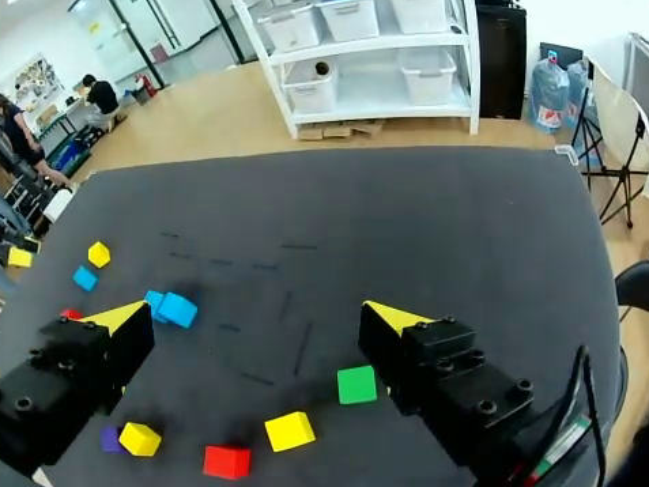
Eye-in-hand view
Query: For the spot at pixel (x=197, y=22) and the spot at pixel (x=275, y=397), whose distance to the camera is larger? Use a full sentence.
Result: Of the spot at pixel (x=197, y=22) and the spot at pixel (x=275, y=397), the one farther from the camera is the spot at pixel (x=197, y=22).
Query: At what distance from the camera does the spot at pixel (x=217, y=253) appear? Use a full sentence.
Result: From the lens, the spot at pixel (x=217, y=253) is about 36.9 cm away.
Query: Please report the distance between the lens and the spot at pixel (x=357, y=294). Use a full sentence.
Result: The spot at pixel (x=357, y=294) lies at roughly 29.7 cm from the camera.
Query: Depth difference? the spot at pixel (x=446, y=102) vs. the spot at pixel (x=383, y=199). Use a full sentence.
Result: The offset in depth of the spot at pixel (x=446, y=102) relative to the spot at pixel (x=383, y=199) is 96.7 cm.
